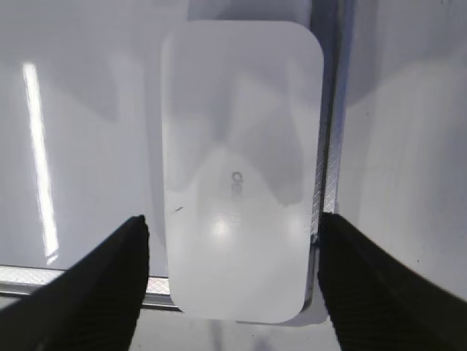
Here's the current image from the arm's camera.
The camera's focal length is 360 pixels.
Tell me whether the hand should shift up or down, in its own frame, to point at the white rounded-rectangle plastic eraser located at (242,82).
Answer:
up
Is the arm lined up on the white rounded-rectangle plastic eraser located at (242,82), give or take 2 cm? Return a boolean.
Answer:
false
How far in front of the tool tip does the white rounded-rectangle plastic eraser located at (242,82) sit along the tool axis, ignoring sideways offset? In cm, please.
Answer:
3.6
